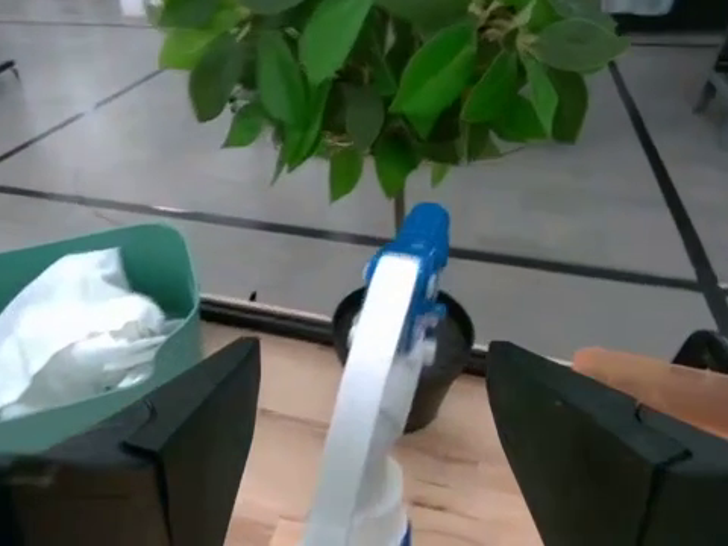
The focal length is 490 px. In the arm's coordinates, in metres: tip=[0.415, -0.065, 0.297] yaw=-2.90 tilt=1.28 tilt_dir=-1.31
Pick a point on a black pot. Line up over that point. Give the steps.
Black pot: at (454, 331)
Going straight down, the gripper lands at: (375, 367)
Gap right in the image: about 0.083 m
Gap up in the image: about 0.235 m
Image right, in the arm's axes = (cos(yaw), sin(yaw)) = (cos(-2.90), sin(-2.90)) = (-0.971, -0.239)
Image up, in the arm's axes = (-sin(yaw), cos(yaw)) = (0.239, -0.971)
Move = gap right * image right + gap up * image up = 0.083 * (-0.971, -0.239) + 0.235 * (0.239, -0.971) = (-0.024, -0.248) m
Target = tip + move = (0.415, -0.065) + (-0.024, -0.248) = (0.391, -0.313) m
Length of the move = sqrt((-0.024)^2 + (-0.248)^2) = 0.249 m
Lined up before moving (within 0.02 m)? 0.249 >= 0.02, so no
